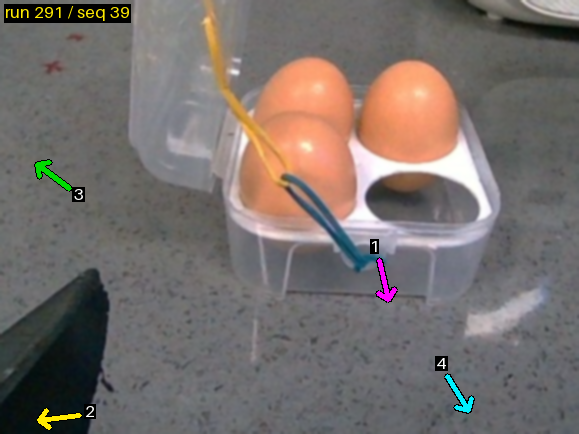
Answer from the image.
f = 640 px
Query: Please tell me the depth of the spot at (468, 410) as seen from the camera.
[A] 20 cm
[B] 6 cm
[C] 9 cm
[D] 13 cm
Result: A
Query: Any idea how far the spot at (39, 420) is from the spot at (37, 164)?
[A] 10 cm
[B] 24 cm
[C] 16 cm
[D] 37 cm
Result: B
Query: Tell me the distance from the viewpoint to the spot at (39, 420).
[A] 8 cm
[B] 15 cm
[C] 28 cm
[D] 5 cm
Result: A
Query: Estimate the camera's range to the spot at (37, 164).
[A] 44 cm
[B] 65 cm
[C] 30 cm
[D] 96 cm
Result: C
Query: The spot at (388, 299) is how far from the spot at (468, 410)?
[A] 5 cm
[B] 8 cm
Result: A
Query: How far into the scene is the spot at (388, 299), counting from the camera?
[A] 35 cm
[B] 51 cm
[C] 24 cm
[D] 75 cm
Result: C
